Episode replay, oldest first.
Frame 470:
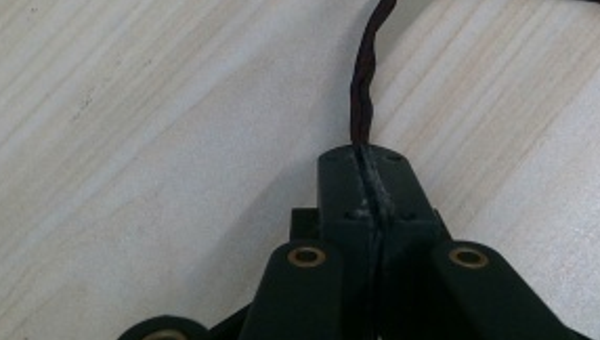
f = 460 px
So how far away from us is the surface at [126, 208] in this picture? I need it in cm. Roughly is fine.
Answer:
12
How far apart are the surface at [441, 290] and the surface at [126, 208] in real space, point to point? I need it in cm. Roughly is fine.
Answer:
8
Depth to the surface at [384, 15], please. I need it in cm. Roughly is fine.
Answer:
11
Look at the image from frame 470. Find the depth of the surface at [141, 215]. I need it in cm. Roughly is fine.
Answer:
12
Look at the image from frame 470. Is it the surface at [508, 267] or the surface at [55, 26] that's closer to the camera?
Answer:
surface at [508, 267]
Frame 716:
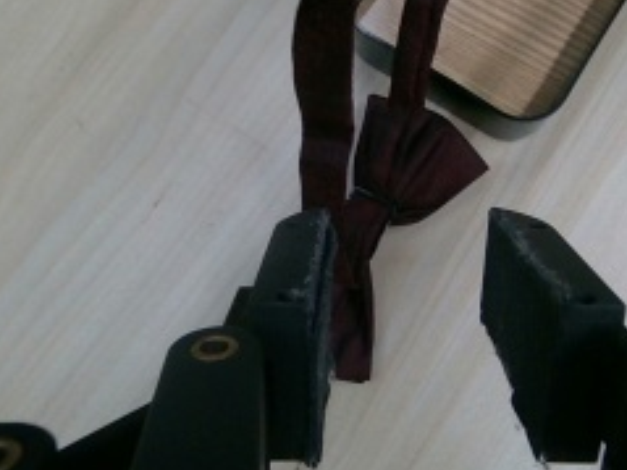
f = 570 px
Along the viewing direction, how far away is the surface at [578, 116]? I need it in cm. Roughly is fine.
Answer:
24
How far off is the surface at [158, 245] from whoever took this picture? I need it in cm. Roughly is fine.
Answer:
25
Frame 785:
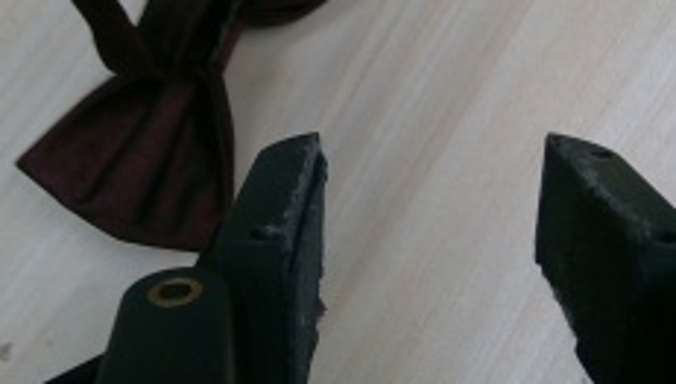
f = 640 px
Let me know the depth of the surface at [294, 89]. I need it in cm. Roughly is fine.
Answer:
19
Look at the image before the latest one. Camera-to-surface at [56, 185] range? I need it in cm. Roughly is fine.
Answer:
26
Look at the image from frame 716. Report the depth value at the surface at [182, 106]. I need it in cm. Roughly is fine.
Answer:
26
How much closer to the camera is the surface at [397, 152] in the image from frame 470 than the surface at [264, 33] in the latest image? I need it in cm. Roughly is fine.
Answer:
8
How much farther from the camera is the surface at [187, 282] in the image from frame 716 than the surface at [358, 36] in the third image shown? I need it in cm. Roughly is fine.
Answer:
6
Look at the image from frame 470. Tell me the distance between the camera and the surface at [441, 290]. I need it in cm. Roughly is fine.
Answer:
7
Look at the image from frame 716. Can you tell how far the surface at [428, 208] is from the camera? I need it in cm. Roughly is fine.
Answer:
24
